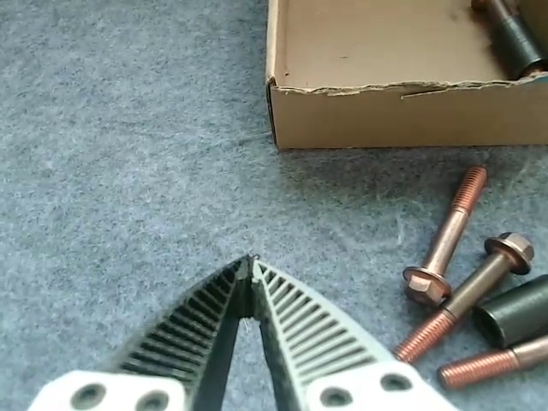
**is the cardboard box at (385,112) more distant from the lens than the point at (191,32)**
No.

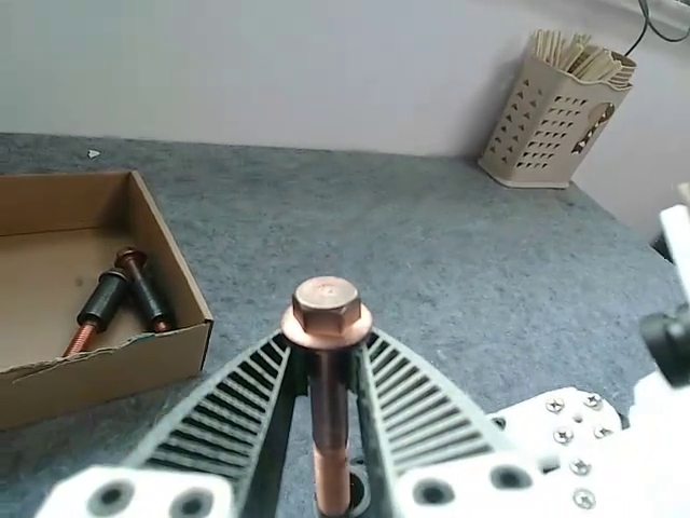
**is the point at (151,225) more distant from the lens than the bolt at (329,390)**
Yes.

